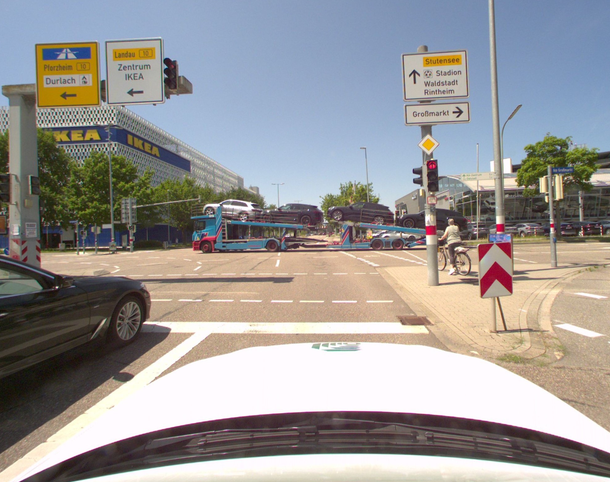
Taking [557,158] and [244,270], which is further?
[557,158]

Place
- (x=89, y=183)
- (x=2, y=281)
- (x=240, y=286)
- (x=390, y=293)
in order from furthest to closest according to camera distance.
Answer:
(x=89, y=183), (x=240, y=286), (x=390, y=293), (x=2, y=281)

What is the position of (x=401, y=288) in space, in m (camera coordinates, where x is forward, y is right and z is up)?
(7.46, 2.46, -1.19)

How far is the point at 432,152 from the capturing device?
7544 millimetres

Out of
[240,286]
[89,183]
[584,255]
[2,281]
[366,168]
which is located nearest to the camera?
[2,281]

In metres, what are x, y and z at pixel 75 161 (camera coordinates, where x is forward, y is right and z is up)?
(56.02, -39.86, 13.77)

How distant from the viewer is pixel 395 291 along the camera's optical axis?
713 centimetres

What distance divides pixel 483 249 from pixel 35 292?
205 inches

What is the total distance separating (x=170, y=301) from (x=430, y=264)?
30.6 feet

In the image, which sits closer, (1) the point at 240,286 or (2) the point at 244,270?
(1) the point at 240,286

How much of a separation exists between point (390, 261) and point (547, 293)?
7.17 metres

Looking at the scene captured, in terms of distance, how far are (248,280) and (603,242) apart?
2396 cm

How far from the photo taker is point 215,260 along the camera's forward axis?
17027 mm

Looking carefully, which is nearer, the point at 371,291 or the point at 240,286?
the point at 371,291

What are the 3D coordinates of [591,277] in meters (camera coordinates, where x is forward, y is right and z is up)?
(7.58, 7.83, -1.00)

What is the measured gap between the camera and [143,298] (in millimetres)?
4658

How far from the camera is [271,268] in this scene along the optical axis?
12.2m

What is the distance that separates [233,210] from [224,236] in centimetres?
200

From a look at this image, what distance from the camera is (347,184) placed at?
67.1 meters

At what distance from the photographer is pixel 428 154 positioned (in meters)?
7.51

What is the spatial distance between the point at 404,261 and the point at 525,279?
583 cm

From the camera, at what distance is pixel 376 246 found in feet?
69.2

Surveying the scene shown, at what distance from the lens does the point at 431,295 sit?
647 centimetres
